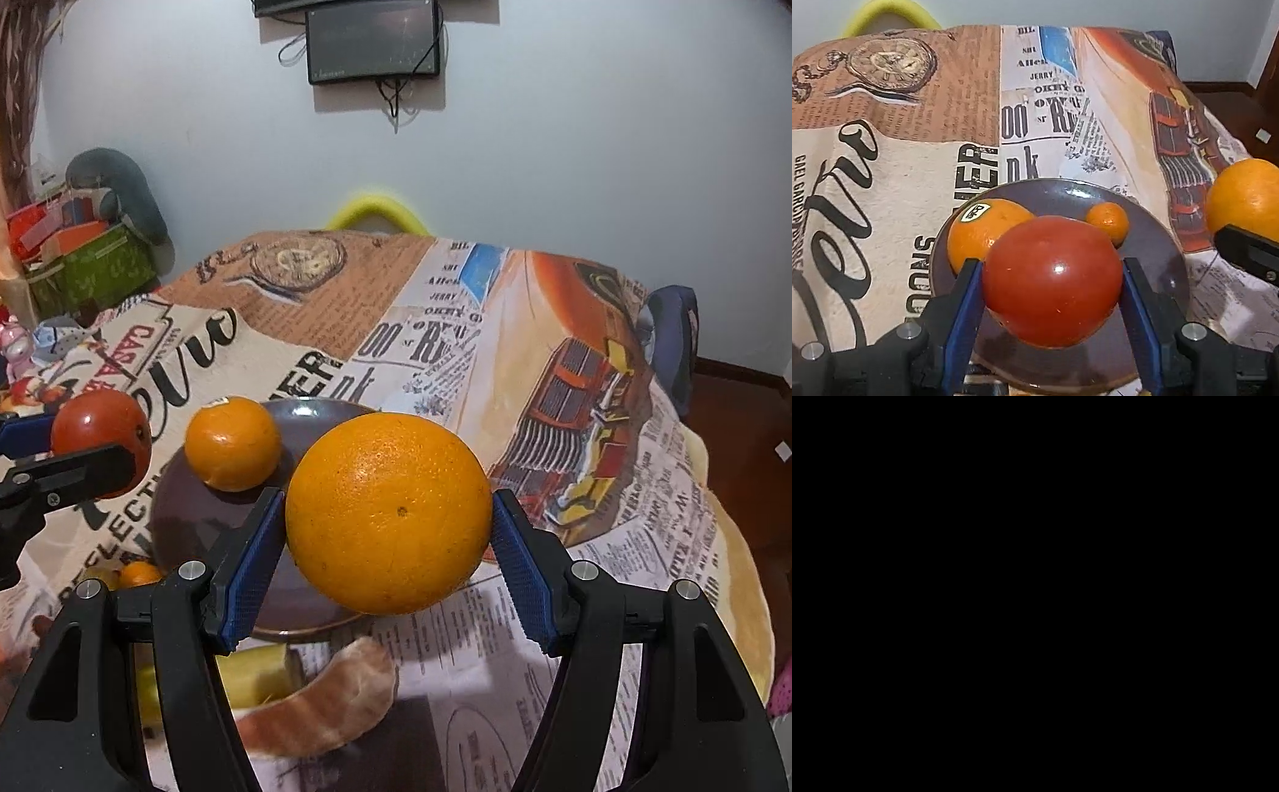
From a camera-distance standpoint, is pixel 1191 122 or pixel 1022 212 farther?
pixel 1191 122

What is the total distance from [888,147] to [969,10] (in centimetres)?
99.0

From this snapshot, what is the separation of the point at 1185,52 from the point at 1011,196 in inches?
66.22

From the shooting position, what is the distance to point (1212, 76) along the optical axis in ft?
5.735

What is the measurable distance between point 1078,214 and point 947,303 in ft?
0.691

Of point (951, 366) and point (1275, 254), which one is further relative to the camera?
point (1275, 254)

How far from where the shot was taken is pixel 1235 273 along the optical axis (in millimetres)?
259

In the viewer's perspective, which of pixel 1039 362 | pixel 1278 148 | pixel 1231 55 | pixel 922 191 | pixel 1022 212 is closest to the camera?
pixel 1039 362

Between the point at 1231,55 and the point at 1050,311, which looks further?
the point at 1231,55

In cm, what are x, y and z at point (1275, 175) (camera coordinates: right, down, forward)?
(12.5, -1.0, 14.5)

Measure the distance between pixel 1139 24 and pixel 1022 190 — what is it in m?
1.390

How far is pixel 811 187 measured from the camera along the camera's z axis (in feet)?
0.872

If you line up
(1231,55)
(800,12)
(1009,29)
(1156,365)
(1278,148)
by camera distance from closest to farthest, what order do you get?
(1156,365)
(1009,29)
(800,12)
(1278,148)
(1231,55)

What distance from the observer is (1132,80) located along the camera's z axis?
431mm

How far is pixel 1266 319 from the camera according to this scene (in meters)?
0.228

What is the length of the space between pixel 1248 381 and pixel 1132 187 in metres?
0.272

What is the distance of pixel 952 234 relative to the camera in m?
0.213

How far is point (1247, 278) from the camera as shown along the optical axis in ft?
0.838

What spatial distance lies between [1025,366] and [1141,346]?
12.6cm

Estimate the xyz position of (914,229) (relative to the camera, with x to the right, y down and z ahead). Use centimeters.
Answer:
(-10.1, 2.6, 27.1)

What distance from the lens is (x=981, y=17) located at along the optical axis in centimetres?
112.5

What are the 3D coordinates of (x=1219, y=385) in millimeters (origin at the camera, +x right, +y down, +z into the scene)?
(36, 39, 53)

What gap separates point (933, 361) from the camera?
6.9cm
